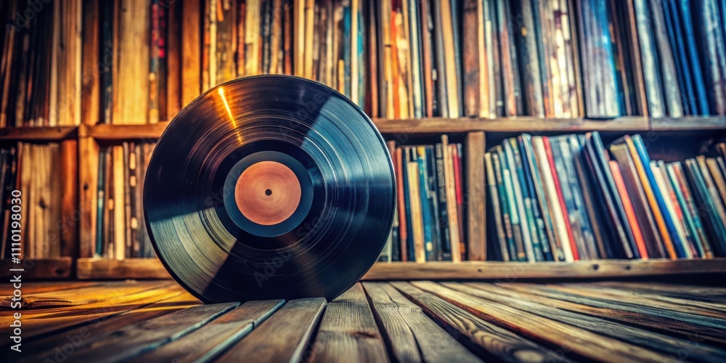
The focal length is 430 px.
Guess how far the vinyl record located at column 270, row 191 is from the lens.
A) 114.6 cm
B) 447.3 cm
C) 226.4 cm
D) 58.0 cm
D
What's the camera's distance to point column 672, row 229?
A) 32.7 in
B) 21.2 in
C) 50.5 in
A
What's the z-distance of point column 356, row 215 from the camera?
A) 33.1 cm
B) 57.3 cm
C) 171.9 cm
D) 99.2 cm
B
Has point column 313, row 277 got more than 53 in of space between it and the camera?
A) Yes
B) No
B
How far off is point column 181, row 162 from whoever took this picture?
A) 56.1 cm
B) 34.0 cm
A
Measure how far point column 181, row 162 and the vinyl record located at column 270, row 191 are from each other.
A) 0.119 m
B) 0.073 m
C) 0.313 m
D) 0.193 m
A
